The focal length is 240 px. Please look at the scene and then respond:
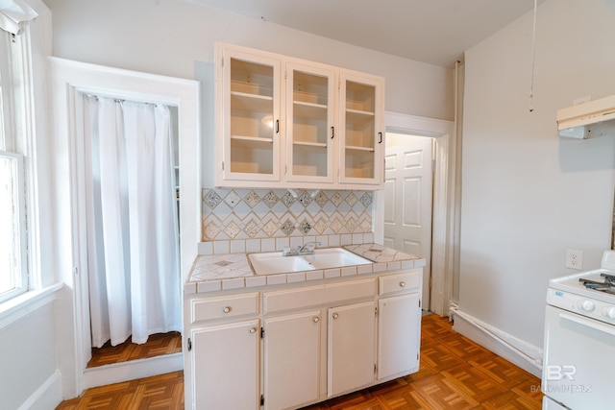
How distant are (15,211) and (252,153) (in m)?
1.33

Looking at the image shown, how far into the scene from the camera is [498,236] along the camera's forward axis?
204 centimetres

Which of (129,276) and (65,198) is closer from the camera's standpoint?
(65,198)

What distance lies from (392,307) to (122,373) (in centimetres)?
190

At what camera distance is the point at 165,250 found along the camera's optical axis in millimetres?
1879

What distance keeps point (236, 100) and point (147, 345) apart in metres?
1.93

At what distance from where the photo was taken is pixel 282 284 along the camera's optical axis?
1.33 meters

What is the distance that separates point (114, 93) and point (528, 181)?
299cm

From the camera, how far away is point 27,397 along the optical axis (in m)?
1.29

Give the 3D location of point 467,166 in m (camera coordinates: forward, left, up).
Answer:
(2.30, -1.52, 0.37)

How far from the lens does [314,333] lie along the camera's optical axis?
1.40m

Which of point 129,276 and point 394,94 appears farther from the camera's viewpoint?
point 394,94

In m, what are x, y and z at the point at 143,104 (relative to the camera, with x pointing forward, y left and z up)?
(1.75, 1.19, 0.73)

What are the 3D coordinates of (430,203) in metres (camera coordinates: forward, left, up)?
(2.63, -1.35, 0.02)

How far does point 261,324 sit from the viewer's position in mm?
1306

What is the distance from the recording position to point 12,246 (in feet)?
4.31

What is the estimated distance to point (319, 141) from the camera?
1795 millimetres

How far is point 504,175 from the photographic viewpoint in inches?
78.3

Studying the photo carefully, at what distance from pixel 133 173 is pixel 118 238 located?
48 cm

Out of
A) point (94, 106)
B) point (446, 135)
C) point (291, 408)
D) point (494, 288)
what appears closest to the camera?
point (291, 408)

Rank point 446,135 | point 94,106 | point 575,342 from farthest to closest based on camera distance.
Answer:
1. point 446,135
2. point 94,106
3. point 575,342

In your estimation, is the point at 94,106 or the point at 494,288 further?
the point at 494,288

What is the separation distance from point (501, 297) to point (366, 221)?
1256mm
